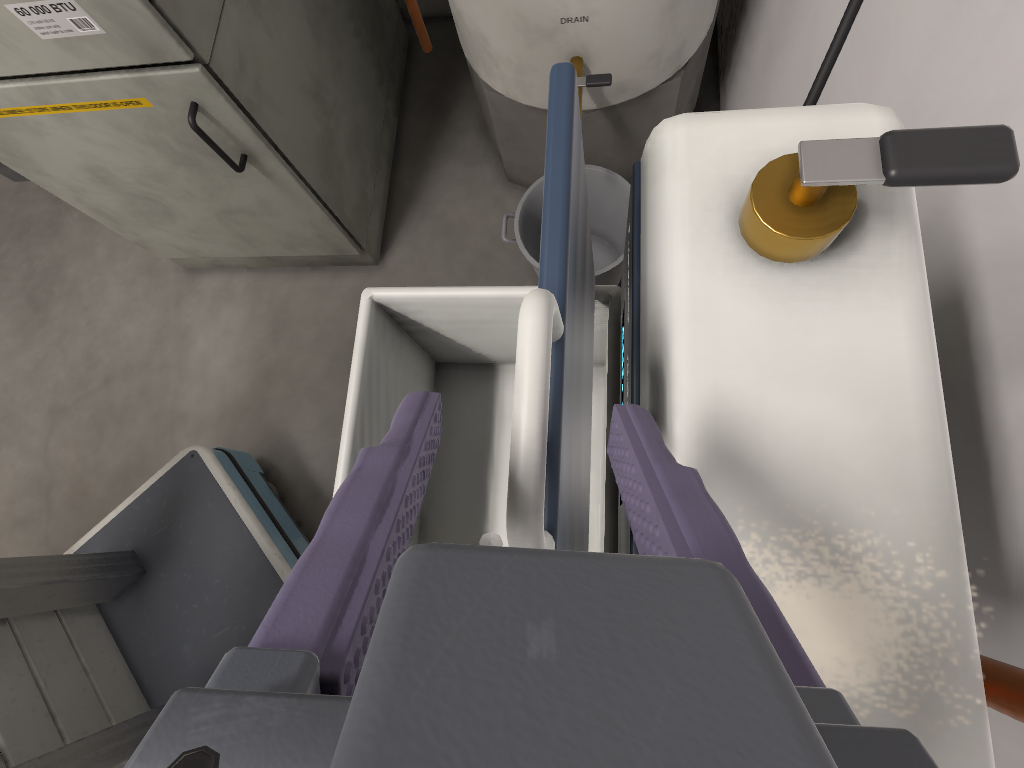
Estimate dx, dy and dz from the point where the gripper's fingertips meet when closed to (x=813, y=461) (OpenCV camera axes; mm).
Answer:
(112, 18, 37)

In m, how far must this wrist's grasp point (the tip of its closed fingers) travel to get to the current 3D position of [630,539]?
0.094

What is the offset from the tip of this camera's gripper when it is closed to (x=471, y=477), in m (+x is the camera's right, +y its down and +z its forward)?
(-0.053, 0.101, 0.479)

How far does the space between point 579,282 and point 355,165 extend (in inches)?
44.02

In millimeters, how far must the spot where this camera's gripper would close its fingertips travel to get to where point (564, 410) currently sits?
42

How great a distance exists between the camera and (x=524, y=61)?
940 millimetres

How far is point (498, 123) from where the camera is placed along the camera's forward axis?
1.156 m

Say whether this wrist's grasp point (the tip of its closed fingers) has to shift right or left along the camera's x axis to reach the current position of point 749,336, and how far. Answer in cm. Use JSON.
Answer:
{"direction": "right", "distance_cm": 9.4}

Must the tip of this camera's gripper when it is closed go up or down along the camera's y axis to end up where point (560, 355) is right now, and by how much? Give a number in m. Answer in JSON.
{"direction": "up", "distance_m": 0.023}

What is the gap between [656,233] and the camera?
0.246 m

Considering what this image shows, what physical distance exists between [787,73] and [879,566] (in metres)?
0.898

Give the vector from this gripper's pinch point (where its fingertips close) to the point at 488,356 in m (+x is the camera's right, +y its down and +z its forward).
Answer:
(-0.033, -0.045, 0.483)

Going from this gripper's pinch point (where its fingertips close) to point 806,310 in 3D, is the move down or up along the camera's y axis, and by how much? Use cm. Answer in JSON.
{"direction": "up", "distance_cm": 4.2}

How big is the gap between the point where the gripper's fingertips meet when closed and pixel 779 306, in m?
0.128

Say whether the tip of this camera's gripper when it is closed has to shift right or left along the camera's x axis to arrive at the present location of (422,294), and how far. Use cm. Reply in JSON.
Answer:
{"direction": "left", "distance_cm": 8.6}

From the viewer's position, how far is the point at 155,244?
4.217 ft

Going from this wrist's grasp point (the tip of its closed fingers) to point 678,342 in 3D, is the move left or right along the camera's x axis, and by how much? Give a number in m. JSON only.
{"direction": "right", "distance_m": 0.066}

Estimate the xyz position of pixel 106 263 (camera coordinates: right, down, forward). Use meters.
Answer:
(-1.133, -0.337, 1.495)

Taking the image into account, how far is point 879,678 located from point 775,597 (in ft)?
0.132

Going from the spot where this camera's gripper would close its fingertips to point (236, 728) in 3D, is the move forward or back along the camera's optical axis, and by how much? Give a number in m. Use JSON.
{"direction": "back", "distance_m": 0.114}
